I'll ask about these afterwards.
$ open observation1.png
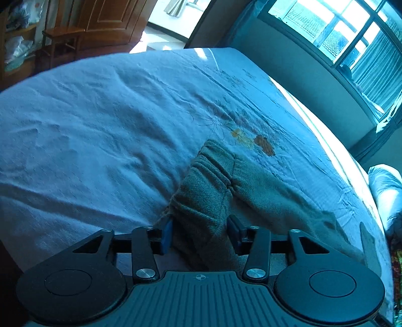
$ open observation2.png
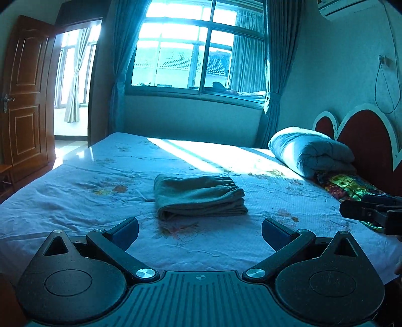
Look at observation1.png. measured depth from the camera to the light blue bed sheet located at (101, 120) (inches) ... 8.4
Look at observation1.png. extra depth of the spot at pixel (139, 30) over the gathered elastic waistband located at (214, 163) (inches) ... 56.3
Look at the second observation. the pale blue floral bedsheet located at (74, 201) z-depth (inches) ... 20.6
